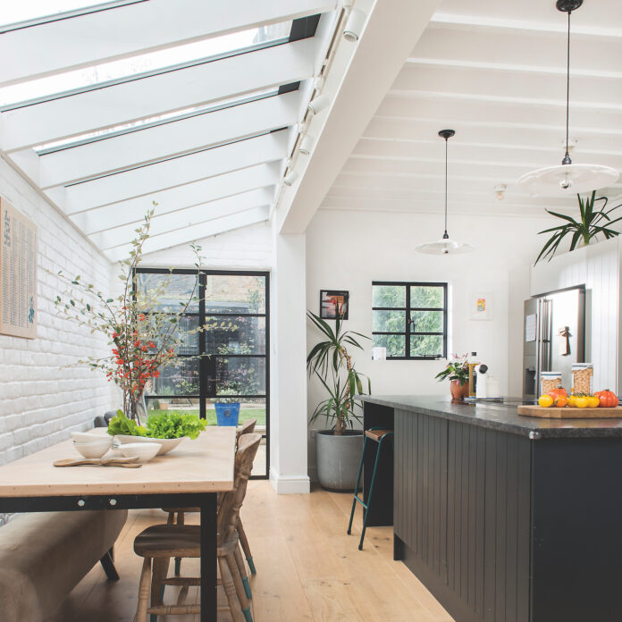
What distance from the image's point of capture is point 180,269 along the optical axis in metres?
6.01

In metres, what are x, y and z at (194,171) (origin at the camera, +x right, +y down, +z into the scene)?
(-0.81, -0.98, 4.09)

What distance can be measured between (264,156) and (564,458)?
2.97 m

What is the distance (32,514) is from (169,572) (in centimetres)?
112

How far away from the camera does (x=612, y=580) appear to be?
204 centimetres

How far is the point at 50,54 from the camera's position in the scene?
7.76 feet

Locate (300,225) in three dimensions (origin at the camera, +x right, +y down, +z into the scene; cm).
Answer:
(-9, -77, 530)

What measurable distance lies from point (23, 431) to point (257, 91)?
2.14 m

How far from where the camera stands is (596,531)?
2043mm

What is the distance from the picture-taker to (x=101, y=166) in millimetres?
3500

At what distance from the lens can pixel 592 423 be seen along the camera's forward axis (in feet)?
7.21

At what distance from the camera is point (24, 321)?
118 inches

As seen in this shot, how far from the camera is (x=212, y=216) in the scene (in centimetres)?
530

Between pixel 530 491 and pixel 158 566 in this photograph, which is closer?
pixel 530 491

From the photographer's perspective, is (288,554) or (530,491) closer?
(530,491)

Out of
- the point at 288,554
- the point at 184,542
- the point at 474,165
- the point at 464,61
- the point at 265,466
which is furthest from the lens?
the point at 265,466

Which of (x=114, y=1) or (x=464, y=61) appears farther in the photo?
(x=464, y=61)

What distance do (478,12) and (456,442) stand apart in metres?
2.02

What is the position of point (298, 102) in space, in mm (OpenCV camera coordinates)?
(-79, -1275, 3582)

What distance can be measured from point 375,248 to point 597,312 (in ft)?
7.60

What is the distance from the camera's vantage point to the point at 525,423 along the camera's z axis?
2139mm

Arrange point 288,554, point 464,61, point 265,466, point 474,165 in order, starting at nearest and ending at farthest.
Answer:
point 464,61
point 288,554
point 474,165
point 265,466

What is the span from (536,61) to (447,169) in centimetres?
184
